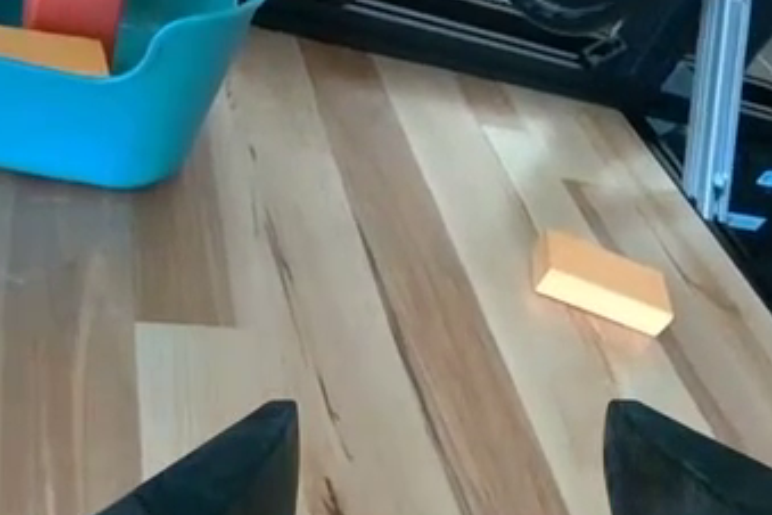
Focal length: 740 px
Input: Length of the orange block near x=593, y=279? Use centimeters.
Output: Roughly 6.2cm
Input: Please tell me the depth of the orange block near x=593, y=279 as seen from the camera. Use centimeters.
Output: Roughly 31.3cm
